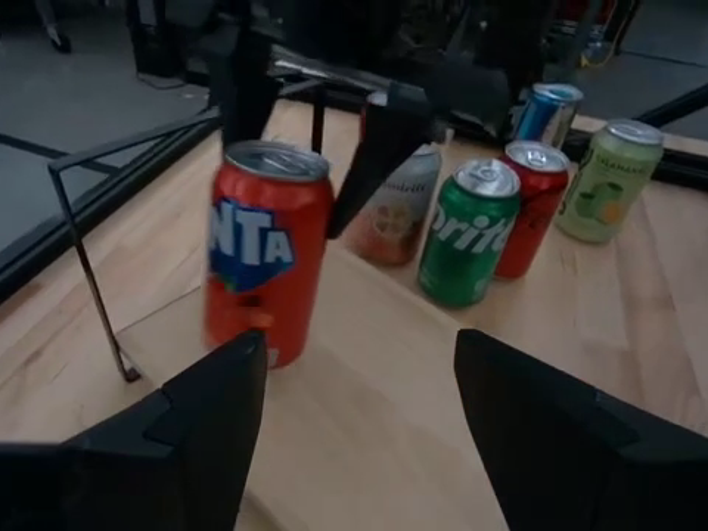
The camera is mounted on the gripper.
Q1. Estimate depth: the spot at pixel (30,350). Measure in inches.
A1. That's 14.0 inches.

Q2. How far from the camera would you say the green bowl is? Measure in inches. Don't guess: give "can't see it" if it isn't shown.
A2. can't see it

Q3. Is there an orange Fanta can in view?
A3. Yep.

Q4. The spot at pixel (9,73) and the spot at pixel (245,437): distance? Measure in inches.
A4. Around 148.5 inches, point to point.

